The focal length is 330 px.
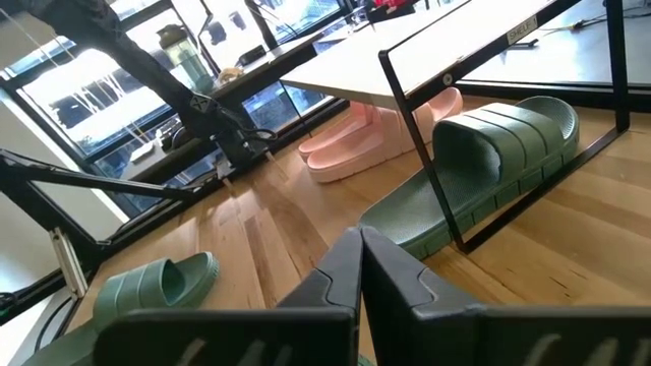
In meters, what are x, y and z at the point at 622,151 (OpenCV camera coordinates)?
(0.254, -0.028, 0.286)

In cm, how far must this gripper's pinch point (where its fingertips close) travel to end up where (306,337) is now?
7.5

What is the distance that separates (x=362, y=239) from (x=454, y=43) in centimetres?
21.4

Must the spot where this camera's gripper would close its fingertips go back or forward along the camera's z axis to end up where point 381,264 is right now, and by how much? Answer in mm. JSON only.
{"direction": "back", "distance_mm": 33}

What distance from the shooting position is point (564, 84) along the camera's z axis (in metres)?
0.39

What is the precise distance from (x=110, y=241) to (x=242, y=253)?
445 mm

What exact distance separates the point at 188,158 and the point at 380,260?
100.3 centimetres

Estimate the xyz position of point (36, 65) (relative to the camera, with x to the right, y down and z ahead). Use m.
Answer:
(-2.660, -1.064, 2.940)

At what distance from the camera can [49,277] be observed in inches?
27.11

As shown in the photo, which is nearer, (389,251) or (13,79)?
(389,251)

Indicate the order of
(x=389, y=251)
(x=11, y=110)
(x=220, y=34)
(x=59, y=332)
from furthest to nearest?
(x=11, y=110) > (x=220, y=34) > (x=59, y=332) > (x=389, y=251)

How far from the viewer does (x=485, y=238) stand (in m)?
0.28

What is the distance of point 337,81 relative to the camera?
334mm

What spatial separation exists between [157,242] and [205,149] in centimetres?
42.7

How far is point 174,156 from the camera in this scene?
0.96 m

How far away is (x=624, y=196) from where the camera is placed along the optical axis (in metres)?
0.25

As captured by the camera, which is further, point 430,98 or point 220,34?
point 220,34

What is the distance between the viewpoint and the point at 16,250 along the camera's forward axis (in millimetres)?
2002

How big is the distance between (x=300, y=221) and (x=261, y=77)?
2.354ft

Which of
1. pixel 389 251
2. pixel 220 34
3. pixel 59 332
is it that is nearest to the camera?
pixel 389 251

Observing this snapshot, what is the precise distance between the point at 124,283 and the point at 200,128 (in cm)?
36.9

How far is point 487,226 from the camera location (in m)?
0.29

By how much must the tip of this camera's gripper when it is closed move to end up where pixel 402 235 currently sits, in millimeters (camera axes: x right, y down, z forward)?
(53, 28, 186)

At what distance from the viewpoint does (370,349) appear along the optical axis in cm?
24.2

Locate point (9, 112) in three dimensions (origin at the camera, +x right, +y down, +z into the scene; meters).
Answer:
(-2.865, -0.636, 2.910)

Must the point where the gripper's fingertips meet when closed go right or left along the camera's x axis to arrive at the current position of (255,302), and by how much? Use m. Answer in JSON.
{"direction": "left", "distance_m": 0.090}

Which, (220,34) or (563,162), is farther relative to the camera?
(220,34)
